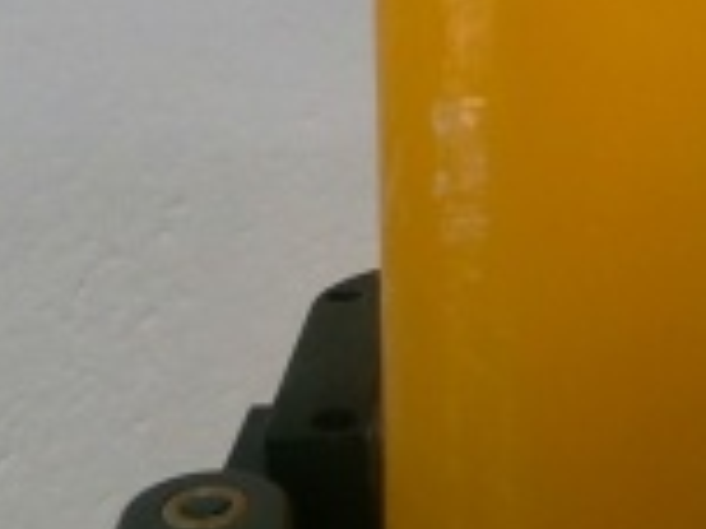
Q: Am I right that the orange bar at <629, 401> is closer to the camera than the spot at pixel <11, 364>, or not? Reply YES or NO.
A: YES.
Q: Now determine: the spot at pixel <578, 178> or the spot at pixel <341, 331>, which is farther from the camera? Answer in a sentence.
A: Of the spot at pixel <578, 178> and the spot at pixel <341, 331>, the one farther from the camera is the spot at pixel <341, 331>.
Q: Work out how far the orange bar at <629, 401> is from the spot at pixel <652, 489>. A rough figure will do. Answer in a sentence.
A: The distance separating the orange bar at <629, 401> and the spot at pixel <652, 489> is roughly 6mm.
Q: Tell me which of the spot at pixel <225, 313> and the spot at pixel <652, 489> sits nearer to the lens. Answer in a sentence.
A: The spot at pixel <225, 313> and the spot at pixel <652, 489> differ in depth, and the closer of them is the spot at pixel <652, 489>.
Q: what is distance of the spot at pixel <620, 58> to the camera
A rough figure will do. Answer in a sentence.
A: Relative to the camera, the spot at pixel <620, 58> sits at a depth of 71mm.
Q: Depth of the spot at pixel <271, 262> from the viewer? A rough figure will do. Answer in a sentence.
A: Along the camera's viewing axis, the spot at pixel <271, 262> is 155mm out.
